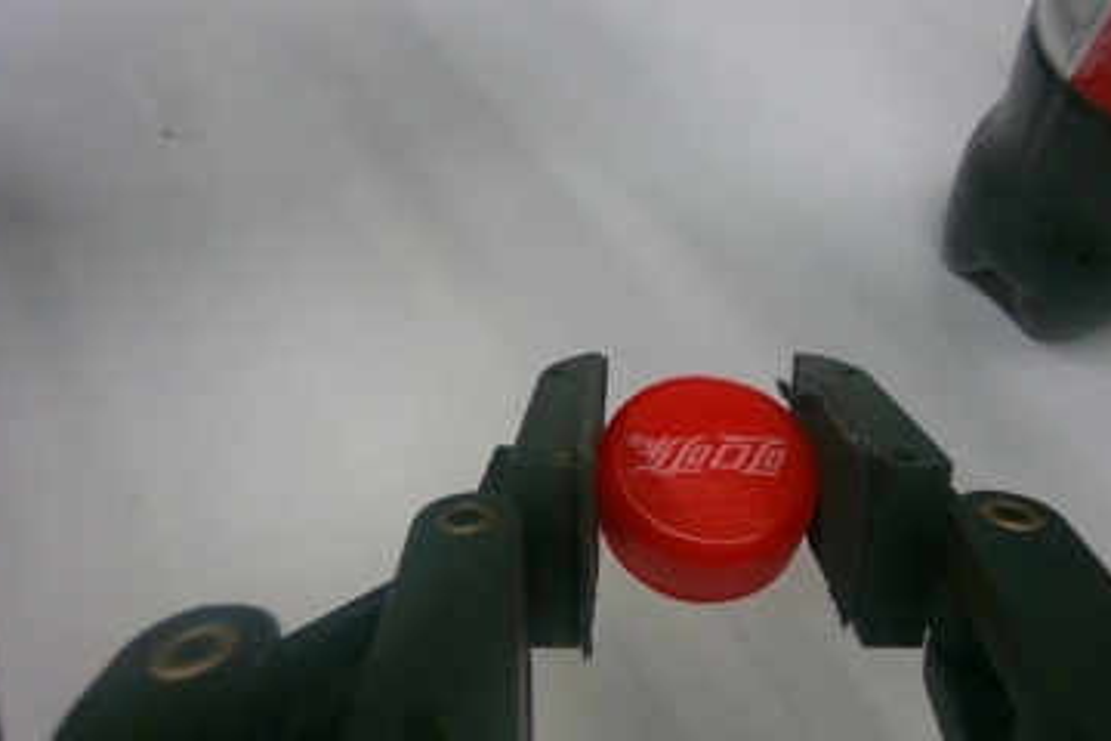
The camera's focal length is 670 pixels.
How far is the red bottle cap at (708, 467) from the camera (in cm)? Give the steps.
Real span ≈ 3.0 cm
Edges: (708, 378), (708, 603)
Span in the image = 603 − 378 = 225 px
Distance from the camera = focal length × real span / span in the image = 670 × 3.0 / 225 = 8.9 cm
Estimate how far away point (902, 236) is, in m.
0.183
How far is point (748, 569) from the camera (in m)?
0.081
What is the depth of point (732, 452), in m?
0.087
